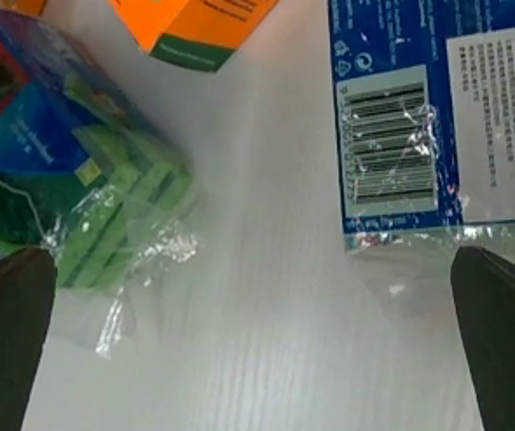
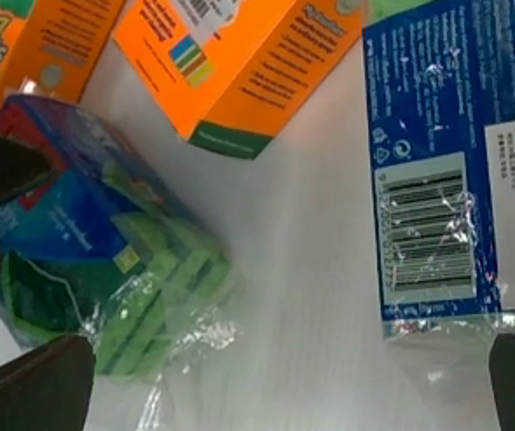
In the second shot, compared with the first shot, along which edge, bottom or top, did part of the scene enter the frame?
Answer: top
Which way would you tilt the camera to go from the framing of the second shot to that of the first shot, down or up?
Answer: down
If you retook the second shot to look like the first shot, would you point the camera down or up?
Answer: down
